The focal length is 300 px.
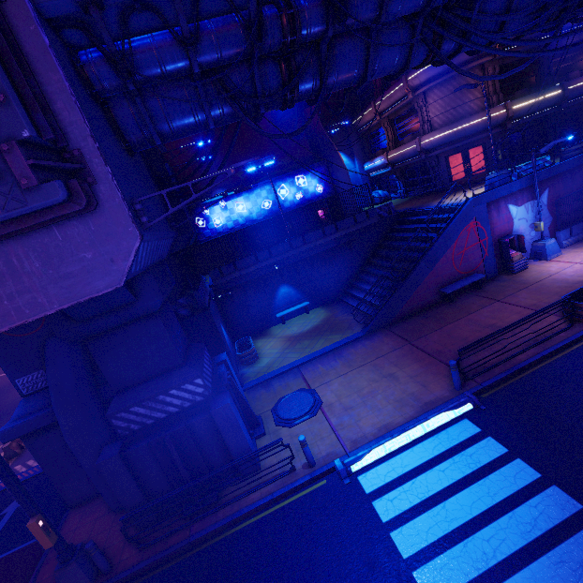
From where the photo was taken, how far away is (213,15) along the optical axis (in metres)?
7.01

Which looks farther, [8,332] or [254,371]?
[254,371]

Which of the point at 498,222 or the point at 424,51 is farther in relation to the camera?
the point at 498,222

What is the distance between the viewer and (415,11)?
26.9ft

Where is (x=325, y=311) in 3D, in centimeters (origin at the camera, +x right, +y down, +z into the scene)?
(233, 137, 2044)

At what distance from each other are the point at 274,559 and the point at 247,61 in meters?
12.7

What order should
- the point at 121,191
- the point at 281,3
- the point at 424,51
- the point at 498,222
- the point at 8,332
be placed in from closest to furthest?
the point at 121,191
the point at 281,3
the point at 424,51
the point at 8,332
the point at 498,222

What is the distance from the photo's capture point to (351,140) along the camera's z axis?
32.4 meters

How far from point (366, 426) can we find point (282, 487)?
128 inches

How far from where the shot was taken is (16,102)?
4221 millimetres

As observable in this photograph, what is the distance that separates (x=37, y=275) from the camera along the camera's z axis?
549 cm

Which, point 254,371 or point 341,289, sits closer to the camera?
point 254,371

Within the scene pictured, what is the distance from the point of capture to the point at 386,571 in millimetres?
6408

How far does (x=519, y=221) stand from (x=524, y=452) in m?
14.2

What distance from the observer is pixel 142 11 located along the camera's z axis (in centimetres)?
618

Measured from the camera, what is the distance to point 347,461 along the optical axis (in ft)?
29.5

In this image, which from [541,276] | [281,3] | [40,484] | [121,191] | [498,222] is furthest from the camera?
[498,222]

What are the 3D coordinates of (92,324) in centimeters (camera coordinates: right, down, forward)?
(-555, 93, 836)

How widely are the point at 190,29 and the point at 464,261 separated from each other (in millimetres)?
15736

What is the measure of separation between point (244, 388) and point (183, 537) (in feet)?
21.5

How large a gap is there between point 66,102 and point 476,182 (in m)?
26.2

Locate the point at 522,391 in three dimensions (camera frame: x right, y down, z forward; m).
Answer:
(7.24, 3.13, 9.43)

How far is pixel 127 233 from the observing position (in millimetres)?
5716
